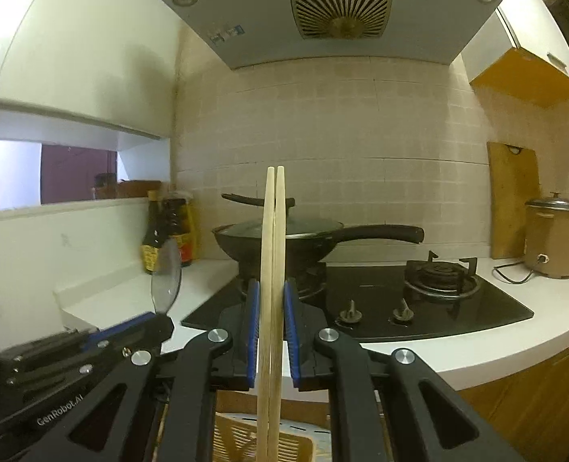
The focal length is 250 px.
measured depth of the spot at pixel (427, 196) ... 30.1 in
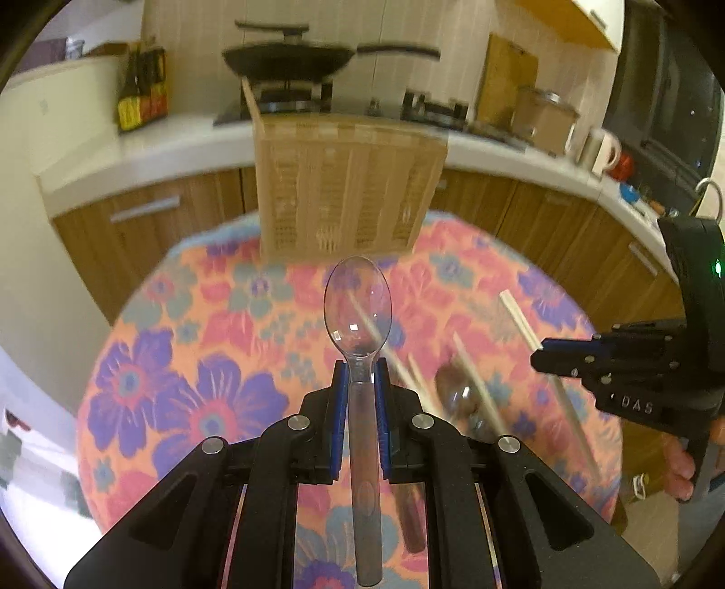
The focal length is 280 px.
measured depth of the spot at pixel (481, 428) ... 7.6 in
